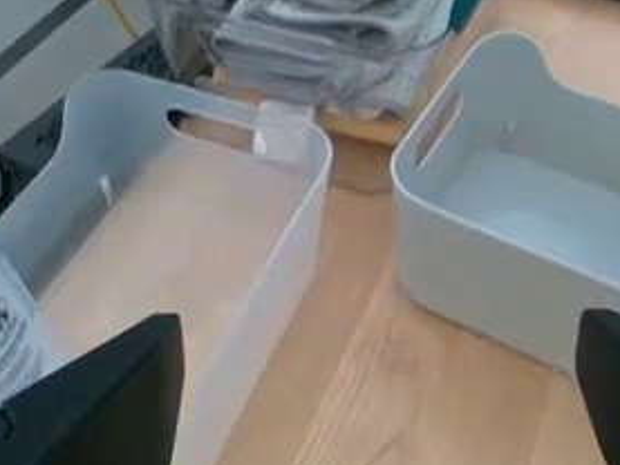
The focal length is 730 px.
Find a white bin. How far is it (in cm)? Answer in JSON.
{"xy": [160, 224], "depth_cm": 39.7}
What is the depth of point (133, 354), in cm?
8.9
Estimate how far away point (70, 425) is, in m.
0.070
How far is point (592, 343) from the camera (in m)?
0.102
